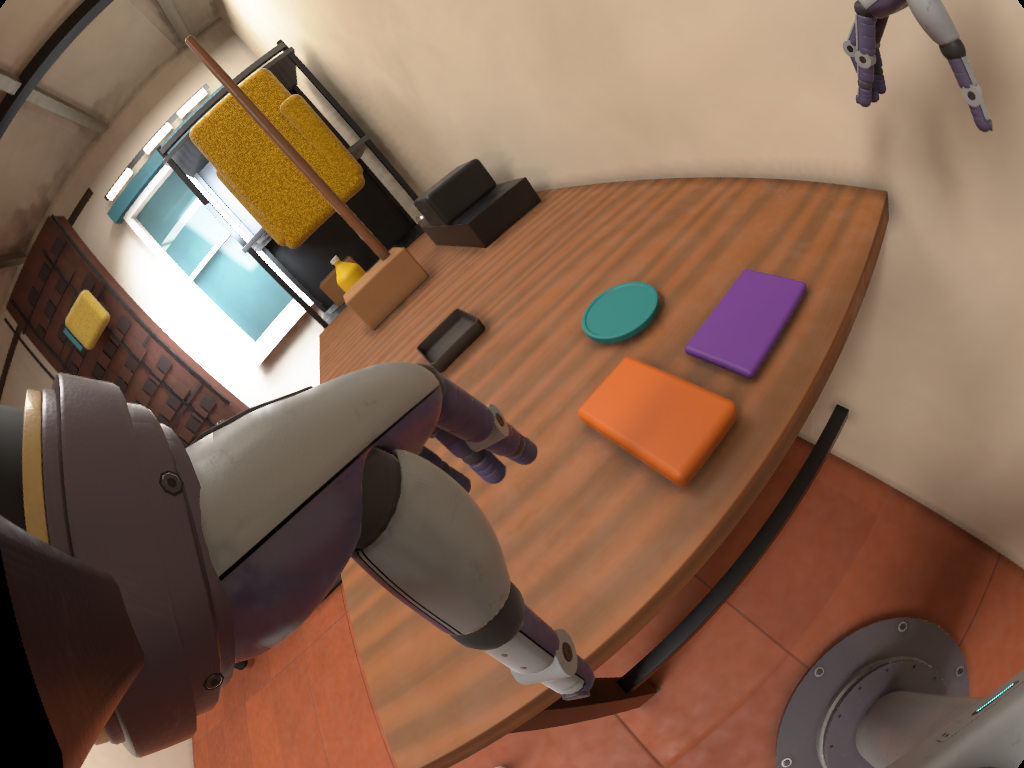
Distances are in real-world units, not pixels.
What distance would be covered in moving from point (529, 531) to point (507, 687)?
0.516 ft

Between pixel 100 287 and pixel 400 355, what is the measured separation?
309.9cm

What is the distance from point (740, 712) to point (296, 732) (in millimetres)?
2054

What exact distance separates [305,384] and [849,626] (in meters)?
3.808

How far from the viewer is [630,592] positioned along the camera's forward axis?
267 mm

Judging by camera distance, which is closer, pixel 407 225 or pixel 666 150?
pixel 666 150

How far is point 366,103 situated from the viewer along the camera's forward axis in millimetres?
1436

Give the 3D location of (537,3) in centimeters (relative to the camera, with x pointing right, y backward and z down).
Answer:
(5.1, -49.0, -75.4)

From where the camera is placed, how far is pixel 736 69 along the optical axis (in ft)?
1.222

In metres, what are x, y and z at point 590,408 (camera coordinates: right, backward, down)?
(0.082, -0.392, 0.025)

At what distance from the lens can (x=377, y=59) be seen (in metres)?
1.024

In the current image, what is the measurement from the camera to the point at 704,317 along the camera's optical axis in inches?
16.03

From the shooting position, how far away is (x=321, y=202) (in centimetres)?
155.4

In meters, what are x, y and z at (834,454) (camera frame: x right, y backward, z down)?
(0.985, -0.864, 0.215)

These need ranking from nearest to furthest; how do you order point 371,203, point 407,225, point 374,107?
point 374,107 → point 371,203 → point 407,225

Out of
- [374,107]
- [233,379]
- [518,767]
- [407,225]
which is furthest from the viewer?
[233,379]

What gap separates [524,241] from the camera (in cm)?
88.9

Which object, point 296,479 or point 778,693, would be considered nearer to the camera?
point 296,479

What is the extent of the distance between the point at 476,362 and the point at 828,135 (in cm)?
68.9

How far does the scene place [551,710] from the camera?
1.319 ft

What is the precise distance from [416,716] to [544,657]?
0.318m

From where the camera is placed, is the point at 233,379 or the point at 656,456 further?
the point at 233,379

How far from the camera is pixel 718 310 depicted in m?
0.384
